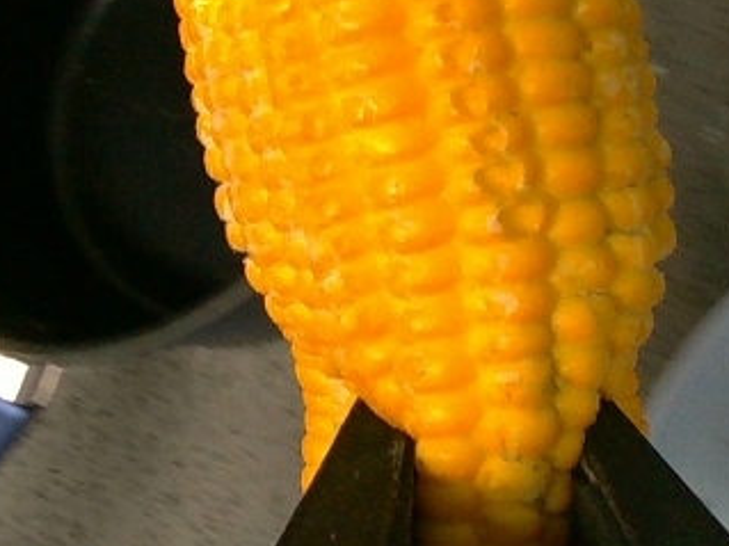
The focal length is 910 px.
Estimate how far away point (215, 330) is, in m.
0.206
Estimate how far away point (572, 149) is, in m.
0.082
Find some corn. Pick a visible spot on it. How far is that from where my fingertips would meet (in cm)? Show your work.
Where the fingertips would meet: pixel (449, 384), depth ~ 10.0 cm
Corn: pixel (410, 19), depth ~ 8.1 cm
Ahead = object depth - fingertip depth = 8.1 - 10.0 = -1.9 cm
Right of the fingertips ~ -0.5 cm
Down from the fingertips ~ -3.7 cm
Total distance = sqrt(ahead**2 + right**2 + down**2) = sqrt((-1.9)**2 + (-0.5)**2 + (-3.7)**2) = 4.2 cm
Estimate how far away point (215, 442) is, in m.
0.278
